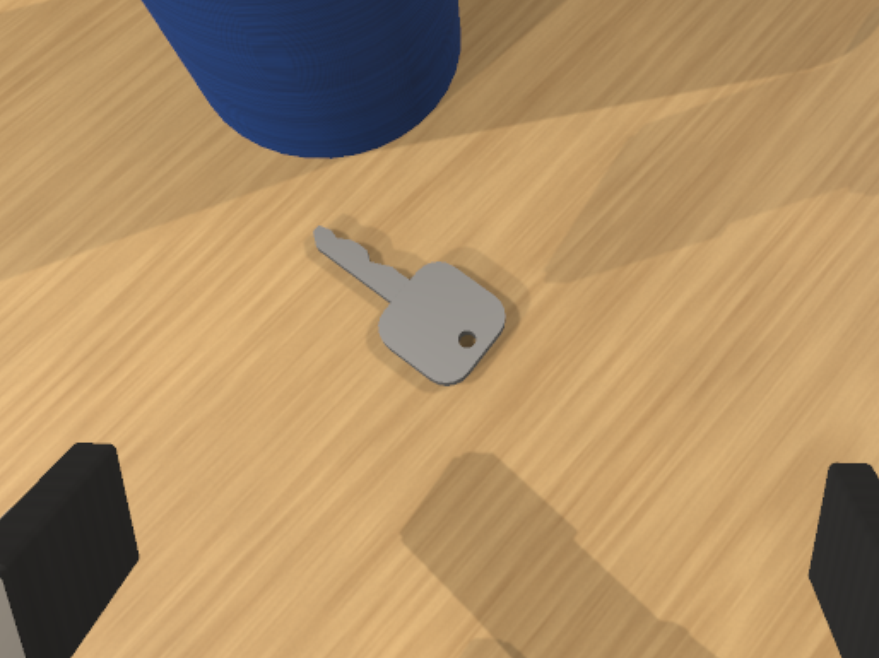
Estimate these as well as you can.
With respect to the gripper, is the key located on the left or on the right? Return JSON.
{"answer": "left"}
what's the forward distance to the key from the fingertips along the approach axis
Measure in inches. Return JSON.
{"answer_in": 2.6}
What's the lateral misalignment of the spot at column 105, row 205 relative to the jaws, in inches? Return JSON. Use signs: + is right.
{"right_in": -3.6}
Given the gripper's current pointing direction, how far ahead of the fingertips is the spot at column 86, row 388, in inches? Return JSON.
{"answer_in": 2.2}
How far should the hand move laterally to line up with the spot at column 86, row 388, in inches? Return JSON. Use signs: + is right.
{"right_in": -3.5}
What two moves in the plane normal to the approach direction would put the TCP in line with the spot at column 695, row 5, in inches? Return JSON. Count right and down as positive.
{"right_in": 1.9, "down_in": -2.5}
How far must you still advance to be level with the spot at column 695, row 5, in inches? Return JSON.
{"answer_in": 5.0}
